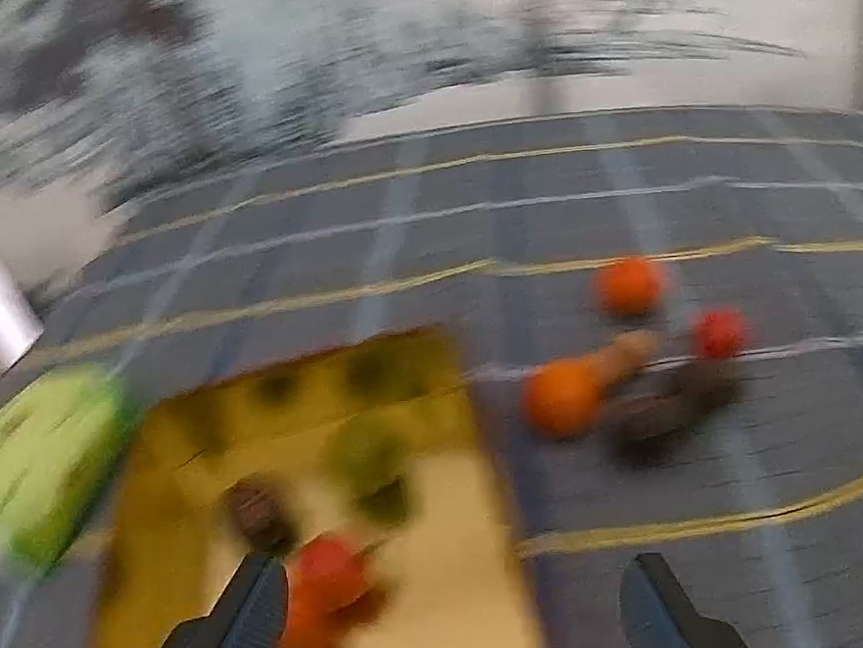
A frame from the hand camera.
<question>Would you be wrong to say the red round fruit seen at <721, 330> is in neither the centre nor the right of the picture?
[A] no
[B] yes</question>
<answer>[B] yes</answer>
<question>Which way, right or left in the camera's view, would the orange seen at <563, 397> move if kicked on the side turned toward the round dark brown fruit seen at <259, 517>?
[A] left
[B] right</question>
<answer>[B] right</answer>
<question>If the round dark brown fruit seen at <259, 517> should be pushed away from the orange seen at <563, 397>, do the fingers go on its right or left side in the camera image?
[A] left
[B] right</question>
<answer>[B] right</answer>
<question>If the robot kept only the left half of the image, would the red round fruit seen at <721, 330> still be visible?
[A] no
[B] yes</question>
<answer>[A] no</answer>
